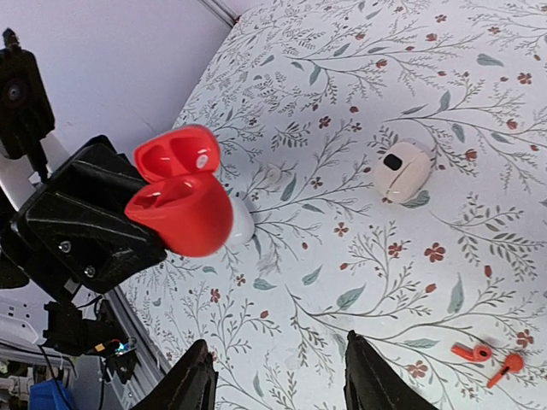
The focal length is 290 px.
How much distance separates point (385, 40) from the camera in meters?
0.32

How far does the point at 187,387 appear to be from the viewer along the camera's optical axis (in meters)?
0.07

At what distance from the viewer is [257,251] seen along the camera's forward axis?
328 millimetres

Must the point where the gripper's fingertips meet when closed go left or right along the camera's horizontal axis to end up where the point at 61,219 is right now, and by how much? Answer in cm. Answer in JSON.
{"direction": "left", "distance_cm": 10.1}

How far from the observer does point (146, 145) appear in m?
0.11

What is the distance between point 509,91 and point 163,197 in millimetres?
305

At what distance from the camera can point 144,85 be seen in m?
0.59

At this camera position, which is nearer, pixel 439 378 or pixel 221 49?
pixel 439 378

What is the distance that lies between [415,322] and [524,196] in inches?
5.40

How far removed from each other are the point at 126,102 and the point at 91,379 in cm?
63.7

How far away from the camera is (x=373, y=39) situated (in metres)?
0.33

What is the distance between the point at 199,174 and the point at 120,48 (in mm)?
619

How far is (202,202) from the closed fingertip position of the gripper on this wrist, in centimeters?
5.8

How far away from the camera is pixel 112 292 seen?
515 mm

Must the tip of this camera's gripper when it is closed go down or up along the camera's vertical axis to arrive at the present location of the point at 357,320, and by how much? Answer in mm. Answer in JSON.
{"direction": "down", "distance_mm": 49}

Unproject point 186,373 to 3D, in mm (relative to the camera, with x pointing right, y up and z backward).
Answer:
(-25, -48, -70)

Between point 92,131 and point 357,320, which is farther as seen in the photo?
point 92,131

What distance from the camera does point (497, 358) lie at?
0.491 feet

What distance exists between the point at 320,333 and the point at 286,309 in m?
0.04

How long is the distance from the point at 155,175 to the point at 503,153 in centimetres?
26.4

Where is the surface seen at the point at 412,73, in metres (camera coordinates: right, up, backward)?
(0.155, 0.145, -0.280)

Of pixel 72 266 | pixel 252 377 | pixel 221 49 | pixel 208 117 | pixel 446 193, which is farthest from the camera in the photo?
pixel 221 49

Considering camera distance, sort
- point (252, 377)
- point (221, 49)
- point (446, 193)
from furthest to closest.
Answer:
point (221, 49)
point (252, 377)
point (446, 193)

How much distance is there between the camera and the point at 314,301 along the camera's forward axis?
0.864 ft

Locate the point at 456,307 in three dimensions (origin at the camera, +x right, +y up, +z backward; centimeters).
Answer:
(14.1, -8.1, -18.4)

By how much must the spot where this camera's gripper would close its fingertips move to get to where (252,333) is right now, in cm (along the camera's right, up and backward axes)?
(-2.5, -8.8, -19.7)

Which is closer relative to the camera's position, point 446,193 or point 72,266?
point 72,266
